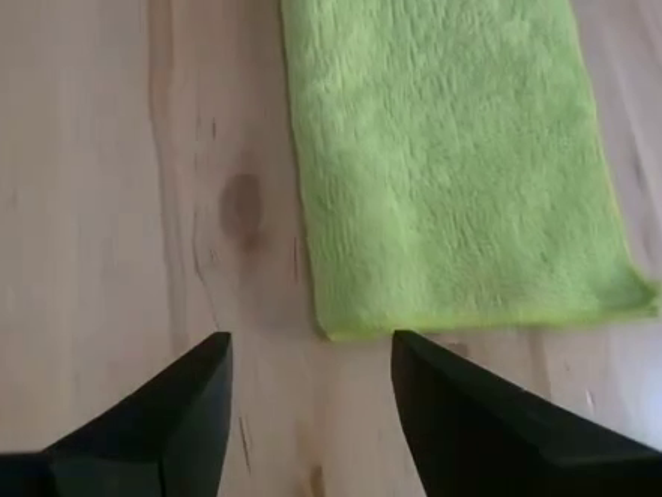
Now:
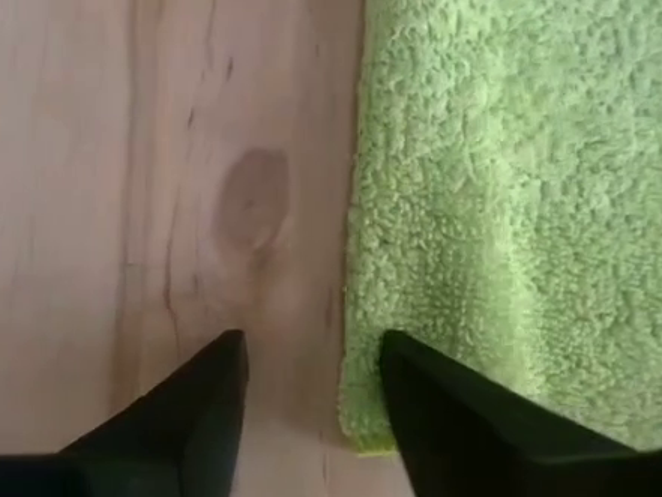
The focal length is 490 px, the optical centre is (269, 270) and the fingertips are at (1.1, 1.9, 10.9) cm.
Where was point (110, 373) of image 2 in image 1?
[169, 319]
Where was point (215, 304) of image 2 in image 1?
[228, 268]
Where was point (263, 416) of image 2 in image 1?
[265, 332]
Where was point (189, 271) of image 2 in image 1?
[209, 251]
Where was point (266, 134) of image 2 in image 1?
[243, 166]
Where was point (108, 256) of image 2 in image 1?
[158, 251]
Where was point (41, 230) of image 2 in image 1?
[117, 243]
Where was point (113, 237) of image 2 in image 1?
[160, 240]
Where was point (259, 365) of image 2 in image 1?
[260, 302]
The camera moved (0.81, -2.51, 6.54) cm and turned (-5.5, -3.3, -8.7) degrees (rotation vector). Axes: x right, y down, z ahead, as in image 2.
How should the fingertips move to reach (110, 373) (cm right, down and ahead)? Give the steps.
Match in image 1: (169, 319)
Lens distortion: small
Without the rotation = (169, 319) rotated by (5.5, 3.3, 8.7) degrees = (196, 258)
Parallax in y = 258 − 373 = -115 px
Pixels from centre = 258 − 270 = -12 px
Depth = (focal length × move down − pixels from centre × move ahead) / parallax = (490 × (-2.51) − (-12) × 6.54) / (-115) = (-1229.9 − (-78.48)) / (-115) = -1151.42 / (-115) = 10.0 cm
Right of the camera = (x − centre x) × depth / focal length = (110 − 269) × 10.0 / 490 = -3.2 cm
Down from the camera = (y − centre y) × depth / focal length = (373 − 270) × 10.0 / 490 = 2.1 cm
From the fingertips = (right, down, depth) − fingertips = (-3.2, 2.1, 10.0) − (1.1, 1.9, 10.9) = (-4.3, 0.2, -0.9) cm
Between the fingers? maybe
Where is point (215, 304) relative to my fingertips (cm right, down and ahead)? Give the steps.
Match in image 1: (228, 268)
Lens distortion: small
Without the rotation = (228, 268) rotated by (5.5, 3.3, 8.7) degrees = (260, 217)
Parallax in y = 217 − 304 = -87 px
Pixels from centre = 217 − 270 = -53 px
Depth = (focal length × move down − pixels from centre × move ahead) / parallax = (490 × (-2.51) − (-53) × 6.54) / (-87) = (-1229.9 − (-346.62)) / (-87) = -883.28 / (-87) = 10.2 cm
Right of the camera = (x − centre x) × depth / focal length = (215 − 269) × 10.2 / 490 = -1.1 cm
Down from the camera = (y − centre y) × depth / focal length = (304 − 270) × 10.2 / 490 = 0.7 cm
From the fingertips = (right, down, depth) − fingertips = (-1.1, 0.7, 10.2) − (1.1, 1.9, 10.9) = (-2.2, -1.2, -0.7) cm
Between the fingers? maybe
